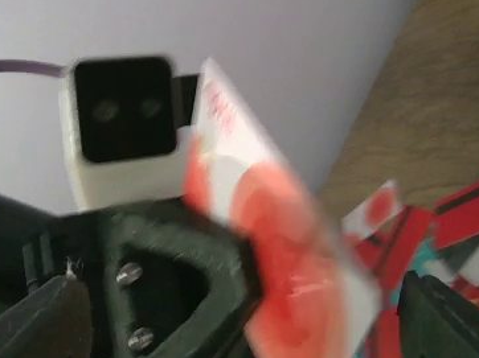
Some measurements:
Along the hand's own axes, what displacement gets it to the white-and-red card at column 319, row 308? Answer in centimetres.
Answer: Right by 1.5 cm, down by 0.7 cm, forward by 0.6 cm.
